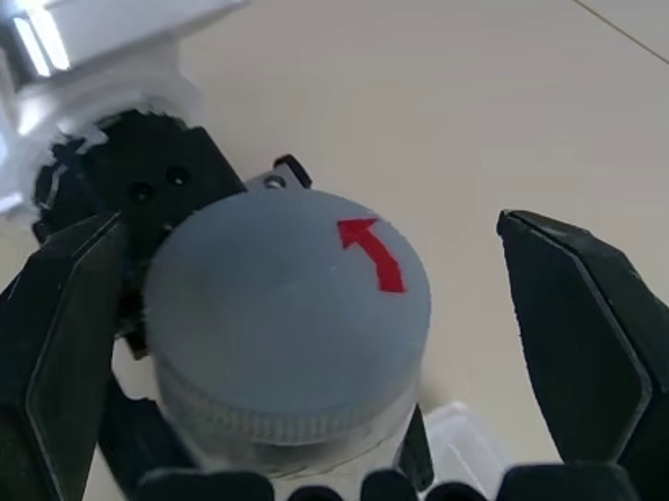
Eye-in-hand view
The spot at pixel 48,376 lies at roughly 0.080 m from the camera.
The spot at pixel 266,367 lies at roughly 0.103 m from the camera.
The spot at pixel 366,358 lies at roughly 0.106 m from the camera.
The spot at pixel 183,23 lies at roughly 0.129 m from the camera.
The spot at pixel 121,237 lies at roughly 0.118 m from the camera.
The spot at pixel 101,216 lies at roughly 0.115 m from the camera.
